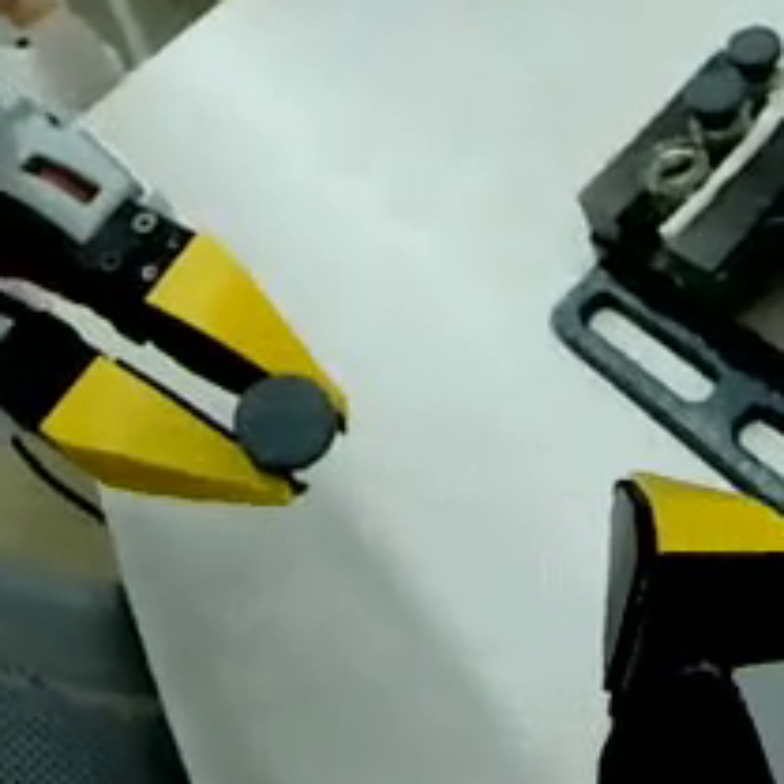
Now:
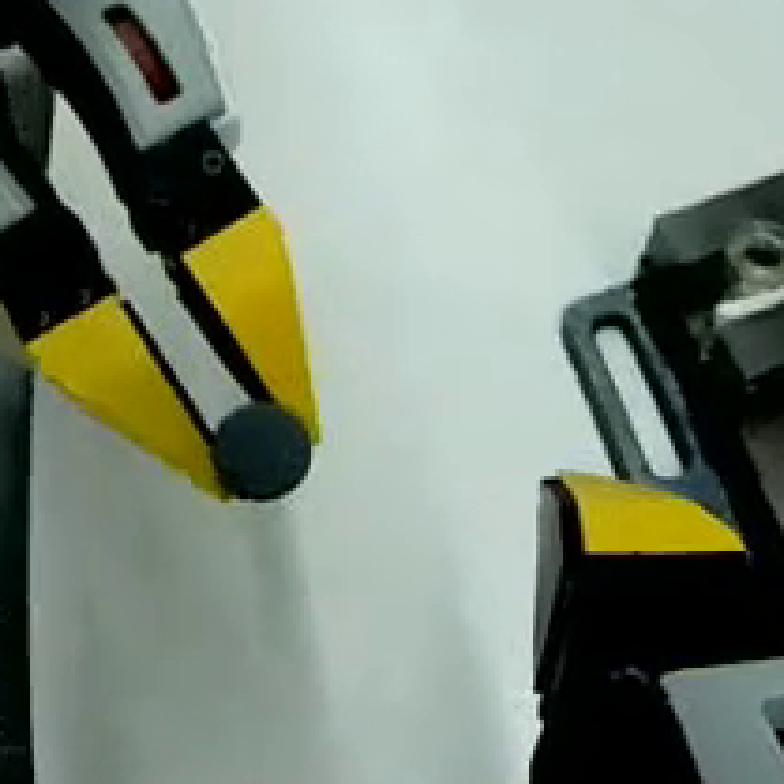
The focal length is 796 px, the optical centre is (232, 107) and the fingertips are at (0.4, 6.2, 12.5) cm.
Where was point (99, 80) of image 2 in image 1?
[33, 213]
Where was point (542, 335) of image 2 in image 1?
[545, 344]
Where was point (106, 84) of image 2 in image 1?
[39, 212]
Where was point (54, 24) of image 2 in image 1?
out of view
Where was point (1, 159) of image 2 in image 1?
out of view
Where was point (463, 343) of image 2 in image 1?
[490, 385]
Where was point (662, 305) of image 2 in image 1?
[631, 266]
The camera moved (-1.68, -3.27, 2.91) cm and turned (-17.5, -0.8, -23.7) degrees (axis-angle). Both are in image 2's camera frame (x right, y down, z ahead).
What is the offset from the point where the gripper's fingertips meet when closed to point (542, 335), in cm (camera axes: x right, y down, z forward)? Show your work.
In image 1: (545, 344)
Lens distortion: too large to triangulate
Depth ≈ 23.6 cm
Right of the camera ≈ 10.0 cm
Down from the camera ≈ 7.4 cm
Offset = (right, down, depth) - fingertips = (10.0, 7.4, 23.6) - (0.4, 6.2, 12.5) = (9.6, 1.2, 11.1) cm
Between the fingers? no
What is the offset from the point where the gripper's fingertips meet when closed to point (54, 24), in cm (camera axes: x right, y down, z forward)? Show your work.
In image 1: out of view, so can't triangulate
Depth ≈ 16.2 cm
Right of the camera = (x - centre x) · depth / focal length = (54 - 232) · 16.2 / 796 = -3.6 cm
Down from the camera = (y - centre y) · depth / focal length = (24 - 107) · 16.2 / 796 = -1.7 cm
Offset = (right, down, depth) - fingertips = (-3.6, -1.7, 16.2) - (0.4, 6.2, 12.5) = (-4.0, -7.9, 3.7) cm
Between the fingers? no
